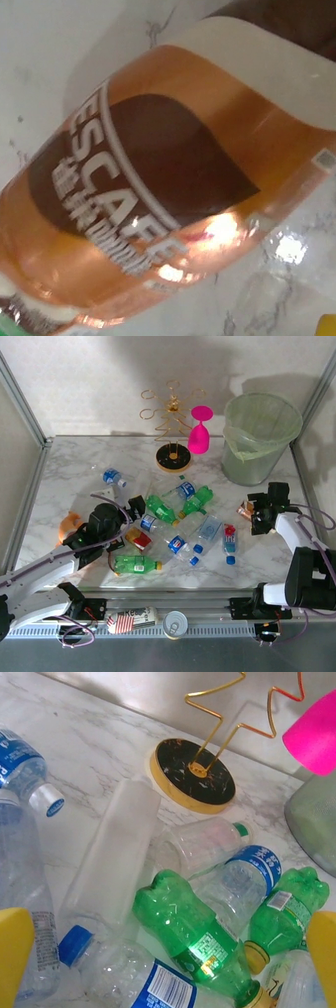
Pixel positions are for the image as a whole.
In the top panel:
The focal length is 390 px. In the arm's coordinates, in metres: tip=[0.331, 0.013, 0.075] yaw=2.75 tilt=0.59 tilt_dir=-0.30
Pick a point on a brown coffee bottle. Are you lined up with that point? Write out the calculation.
Brown coffee bottle: at (175, 160)
Spot straight below the gripper: (141, 317)
Gap right in the picture ≈ 0.006 m
Gap up in the picture ≈ 0.044 m
Picture right, in the arm's axes = (cos(yaw), sin(yaw)) = (cos(2.75), sin(2.75)) = (-0.924, 0.382)
Picture up, in the arm's axes = (-sin(yaw), cos(yaw)) = (-0.382, -0.924)
Move = gap right × picture right + gap up × picture up = 0.006 × (-0.924, 0.382) + 0.044 × (-0.382, -0.924) = (-0.022, -0.038) m
Goal = tip + move = (0.331, 0.013) + (-0.022, -0.038) = (0.309, -0.025) m
Distance to move = √((-0.022)² + (-0.038)²) = 0.044 m
Lined up (within 0.02 m)? 0.044 ≥ 0.02, so no
